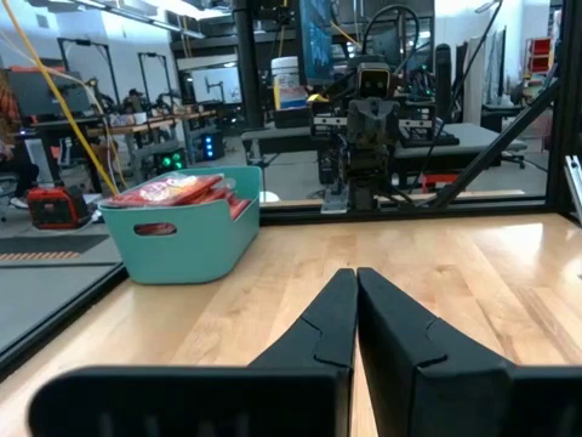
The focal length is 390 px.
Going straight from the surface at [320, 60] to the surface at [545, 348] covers 981 mm.
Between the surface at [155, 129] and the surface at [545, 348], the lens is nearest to the surface at [545, 348].
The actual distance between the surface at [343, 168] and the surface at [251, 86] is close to 589 mm.
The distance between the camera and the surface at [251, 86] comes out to 1195 mm.
